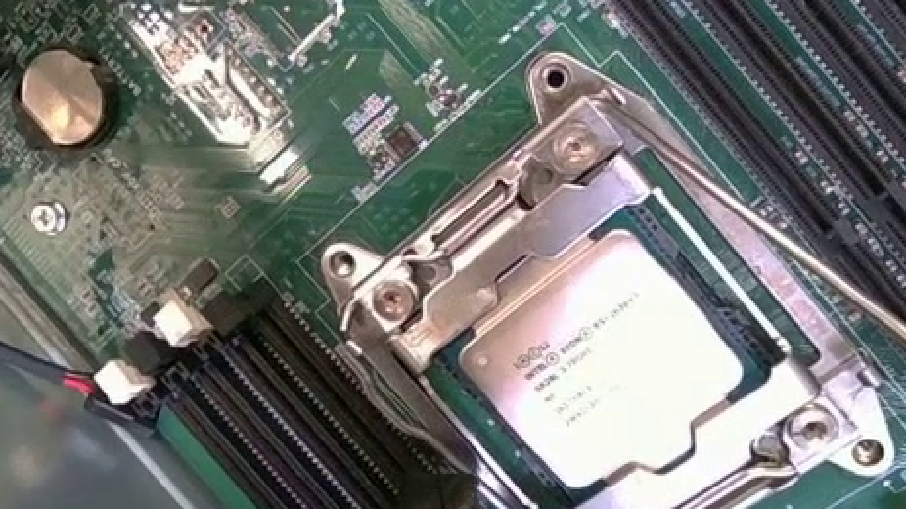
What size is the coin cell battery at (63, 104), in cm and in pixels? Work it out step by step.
True size ≈ 2.0 cm
Opposite edges: (63, 49), (63, 145)
Size in pixels = 145 − 49 = 96 px
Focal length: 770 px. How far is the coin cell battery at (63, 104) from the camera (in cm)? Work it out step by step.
Depth = focal length × true size / size in pixels = 770 × 2.0 / 96 = 16.0 cm
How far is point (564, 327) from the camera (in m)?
0.149
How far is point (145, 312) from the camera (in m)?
0.177
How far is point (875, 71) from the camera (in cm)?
13.1
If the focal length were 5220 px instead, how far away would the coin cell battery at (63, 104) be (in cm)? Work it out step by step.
Depth = focal length × true size / size in pixels = 5220 × 2.0 / 96 = 108.8 cm
